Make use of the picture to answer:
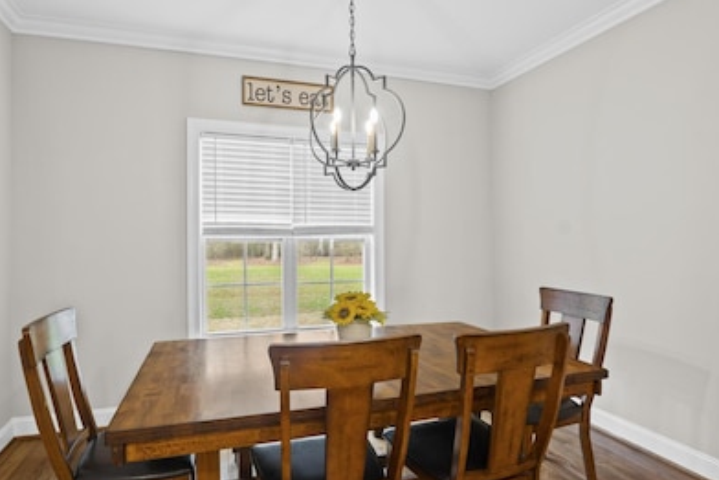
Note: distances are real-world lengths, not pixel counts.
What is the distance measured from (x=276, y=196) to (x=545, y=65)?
2.33 meters

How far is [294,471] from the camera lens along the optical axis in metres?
1.78

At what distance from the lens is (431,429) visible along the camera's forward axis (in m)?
2.20

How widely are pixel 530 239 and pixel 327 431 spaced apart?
2.98m

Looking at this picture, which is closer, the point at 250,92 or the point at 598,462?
the point at 598,462

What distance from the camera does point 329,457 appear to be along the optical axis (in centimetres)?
156

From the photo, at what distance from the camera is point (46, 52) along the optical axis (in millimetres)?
3157

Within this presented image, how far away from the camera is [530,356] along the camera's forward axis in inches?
66.8

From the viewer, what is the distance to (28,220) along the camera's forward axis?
312cm

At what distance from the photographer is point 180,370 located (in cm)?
209

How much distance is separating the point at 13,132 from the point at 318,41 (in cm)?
215

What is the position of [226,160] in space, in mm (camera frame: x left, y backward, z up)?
(1002, -3624, 597)

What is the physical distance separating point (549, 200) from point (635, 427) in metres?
1.63

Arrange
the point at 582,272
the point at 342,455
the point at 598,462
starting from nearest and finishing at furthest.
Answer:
the point at 342,455 < the point at 598,462 < the point at 582,272

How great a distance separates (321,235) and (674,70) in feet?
8.30

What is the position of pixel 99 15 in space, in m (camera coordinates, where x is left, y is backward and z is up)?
(1.69, -3.09, 1.46)

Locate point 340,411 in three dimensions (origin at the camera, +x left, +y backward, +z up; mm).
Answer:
(64, -1515, -521)

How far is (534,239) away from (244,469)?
9.08 feet

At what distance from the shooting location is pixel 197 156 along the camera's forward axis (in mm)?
3510

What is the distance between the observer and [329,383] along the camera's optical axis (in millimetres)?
1452

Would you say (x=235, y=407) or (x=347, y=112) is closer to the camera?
(x=235, y=407)

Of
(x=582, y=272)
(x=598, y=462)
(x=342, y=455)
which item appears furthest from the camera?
(x=582, y=272)
